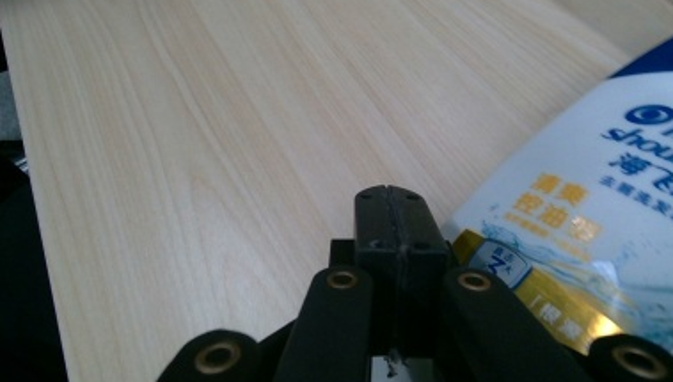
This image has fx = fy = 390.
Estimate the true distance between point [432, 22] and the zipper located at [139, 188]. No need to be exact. Not in the image.
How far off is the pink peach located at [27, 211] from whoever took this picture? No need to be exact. Not visible.
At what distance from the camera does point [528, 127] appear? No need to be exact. 0.14 m.
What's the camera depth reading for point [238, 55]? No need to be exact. 0.19 m.
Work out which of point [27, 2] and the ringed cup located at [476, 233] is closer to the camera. Can't see any ringed cup.
